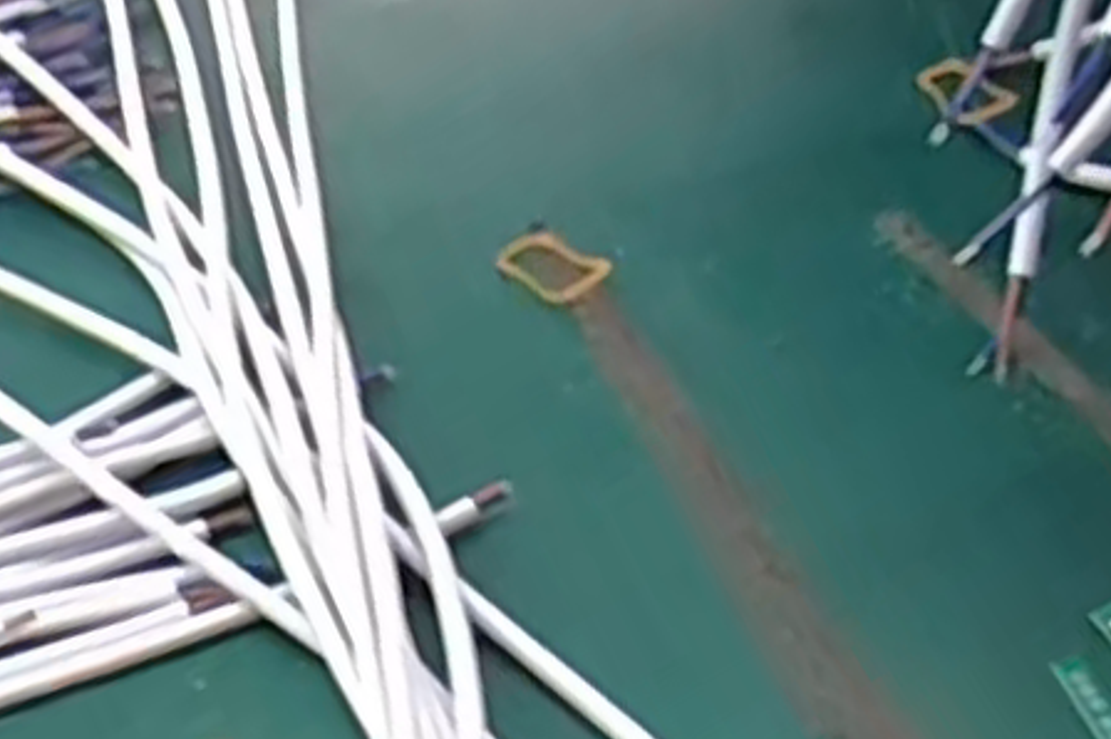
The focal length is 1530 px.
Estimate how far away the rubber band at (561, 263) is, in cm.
46.1
